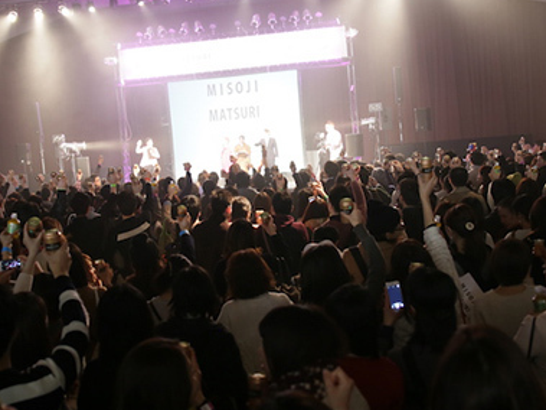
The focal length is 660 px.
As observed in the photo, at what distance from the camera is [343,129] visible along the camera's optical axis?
2019 cm

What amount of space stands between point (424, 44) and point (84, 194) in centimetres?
1567

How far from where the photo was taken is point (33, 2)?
1543 centimetres

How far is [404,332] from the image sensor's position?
293 centimetres

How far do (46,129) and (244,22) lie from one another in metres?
7.00

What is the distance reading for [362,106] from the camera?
66.0 feet

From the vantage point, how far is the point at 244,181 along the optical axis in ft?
30.9

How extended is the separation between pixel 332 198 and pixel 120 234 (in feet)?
5.65

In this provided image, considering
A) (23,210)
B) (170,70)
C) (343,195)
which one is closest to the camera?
(343,195)

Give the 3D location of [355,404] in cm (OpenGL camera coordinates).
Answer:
(26, -62, -207)

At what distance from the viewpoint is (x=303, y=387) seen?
191 centimetres

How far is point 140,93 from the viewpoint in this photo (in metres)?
20.5

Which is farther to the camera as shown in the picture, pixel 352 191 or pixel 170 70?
pixel 170 70

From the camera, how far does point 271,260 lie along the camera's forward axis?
484 cm

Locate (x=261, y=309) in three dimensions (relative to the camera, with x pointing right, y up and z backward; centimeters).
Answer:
(-6, -50, -320)

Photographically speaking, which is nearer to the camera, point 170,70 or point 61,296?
point 61,296

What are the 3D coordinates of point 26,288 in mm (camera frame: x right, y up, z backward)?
(-1044, -351, -2822)

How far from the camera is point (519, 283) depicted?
2975 millimetres

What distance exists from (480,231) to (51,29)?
62.1 feet

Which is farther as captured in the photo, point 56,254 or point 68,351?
point 56,254

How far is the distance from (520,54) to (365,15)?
4682 mm

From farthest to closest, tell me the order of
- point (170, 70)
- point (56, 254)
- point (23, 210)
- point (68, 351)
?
point (170, 70), point (23, 210), point (56, 254), point (68, 351)

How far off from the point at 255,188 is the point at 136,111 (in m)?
12.0
